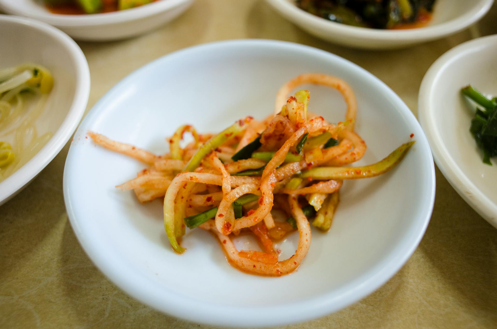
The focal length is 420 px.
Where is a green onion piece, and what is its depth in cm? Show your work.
Location: (361, 169)
Opposite edges: (300, 176), (415, 141)
Size in pixels = √((415 - 300)² + (176 - 141)²) = 120 px
Actual size ≈ 4.0 cm
Distance = focal length · actual size / size in pixels = 420 · 4.0 / 120 = 14.0 cm
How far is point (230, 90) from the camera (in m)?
0.178
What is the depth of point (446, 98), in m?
0.168
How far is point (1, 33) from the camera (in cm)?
18.6
